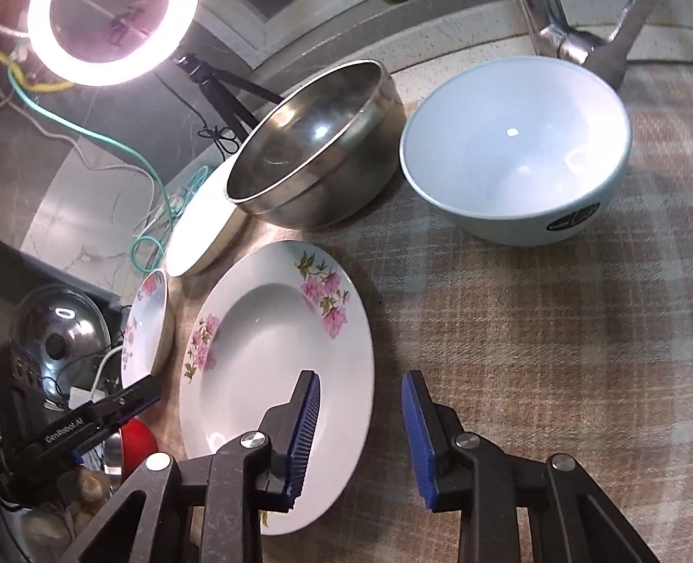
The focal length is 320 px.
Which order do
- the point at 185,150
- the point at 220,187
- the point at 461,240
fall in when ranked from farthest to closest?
the point at 185,150, the point at 220,187, the point at 461,240

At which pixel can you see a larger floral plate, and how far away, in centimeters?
[280, 351], 22.3 centimeters

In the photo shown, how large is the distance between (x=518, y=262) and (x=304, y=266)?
0.447ft

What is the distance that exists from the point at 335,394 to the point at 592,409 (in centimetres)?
13.5

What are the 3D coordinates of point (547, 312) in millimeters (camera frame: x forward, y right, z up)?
(137, 100, -15)

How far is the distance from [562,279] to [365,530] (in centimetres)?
17.6

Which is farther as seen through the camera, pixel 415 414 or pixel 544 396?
pixel 544 396

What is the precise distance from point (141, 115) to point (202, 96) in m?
0.158

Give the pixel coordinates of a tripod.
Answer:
[114, 3]

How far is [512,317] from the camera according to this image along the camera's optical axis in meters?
0.147

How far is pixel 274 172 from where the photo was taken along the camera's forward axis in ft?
0.868

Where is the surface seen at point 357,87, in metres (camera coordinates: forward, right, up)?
(0.233, 0.008, 0.163)

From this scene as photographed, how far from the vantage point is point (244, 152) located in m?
0.259

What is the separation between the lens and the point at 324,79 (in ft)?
0.836

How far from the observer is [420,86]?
1.056 ft

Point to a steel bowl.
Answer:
(317,149)

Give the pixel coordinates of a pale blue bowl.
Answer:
(514, 144)

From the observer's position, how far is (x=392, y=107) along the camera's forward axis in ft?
0.639

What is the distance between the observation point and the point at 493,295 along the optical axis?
0.518ft

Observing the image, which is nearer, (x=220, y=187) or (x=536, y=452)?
(x=536, y=452)

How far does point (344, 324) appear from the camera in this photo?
17.8cm

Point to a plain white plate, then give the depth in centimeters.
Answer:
[203, 222], 43.0 centimeters
